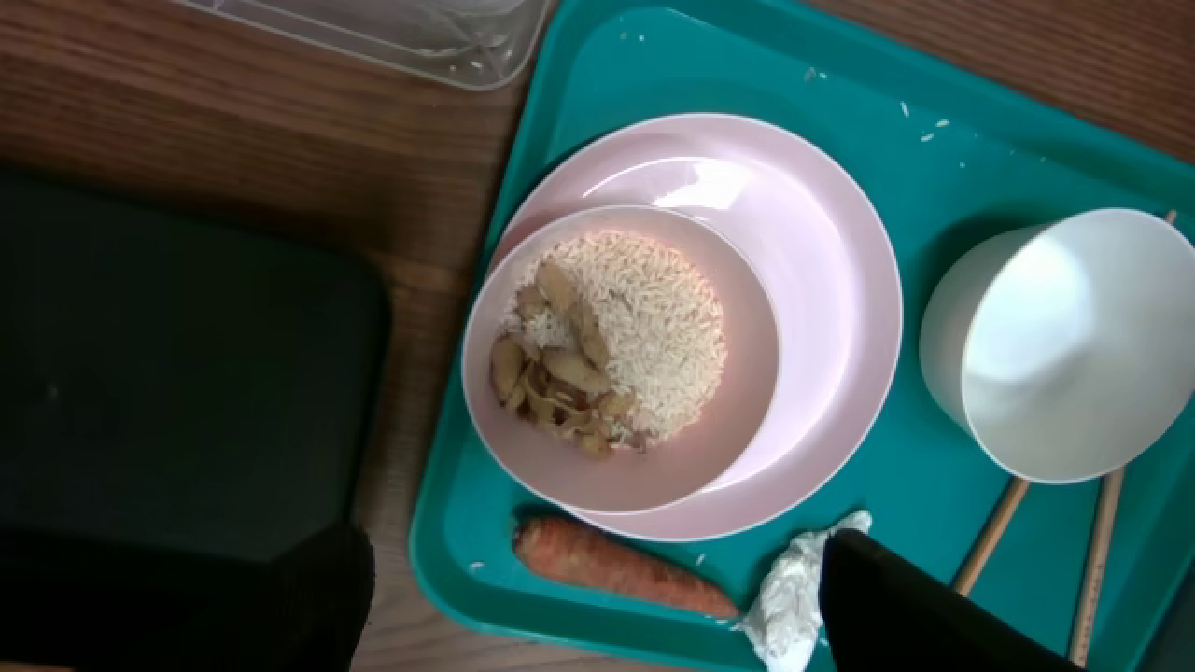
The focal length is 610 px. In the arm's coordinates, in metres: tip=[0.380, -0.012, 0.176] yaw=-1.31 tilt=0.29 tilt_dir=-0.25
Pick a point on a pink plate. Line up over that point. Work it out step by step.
Pink plate: pixel (716, 167)
Spot straight below the gripper: (541, 346)
Error right in the picture: about 0.075 m
Error up in the picture: about 0.072 m
Picture right, in the arm's axes = (cos(yaw), sin(yaw)) = (cos(-1.31), sin(-1.31)) = (0.258, -0.966)
Picture up, in the arm's axes = (-sin(yaw), cos(yaw)) = (0.966, 0.258)
Move = error right * picture right + error up * picture up = 0.075 * (0.258, -0.966) + 0.072 * (0.966, 0.258) = (0.089, -0.054) m
Goal = tip + move = (0.380, -0.012) + (0.089, -0.054) = (0.469, -0.066) m
Distance to move = sqrt(0.089^2 + (-0.054)^2) = 0.104 m
Lined up to begin with (within 0.02 m)? 0.104 >= 0.02, so no
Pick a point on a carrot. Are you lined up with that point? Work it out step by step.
Carrot: pixel (566, 551)
Spot straight below the gripper: (541, 346)
Error right in the picture: about 0.010 m
Error up in the picture: about -0.093 m
Picture right, in the arm's axes = (cos(yaw), sin(yaw)) = (cos(-1.31), sin(-1.31)) = (0.258, -0.966)
Picture up, in the arm's axes = (-sin(yaw), cos(yaw)) = (0.966, 0.258)
Move = error right * picture right + error up * picture up = 0.010 * (0.258, -0.966) + (-0.093) * (0.966, 0.258) = (-0.087, -0.034) m
Goal = tip + move = (0.380, -0.012) + (-0.087, -0.034) = (0.293, -0.046) m
Distance to move = sqrt((-0.087)^2 + (-0.034)^2) = 0.093 m
Lined up (within 0.02 m)? 0.093 >= 0.02, so no
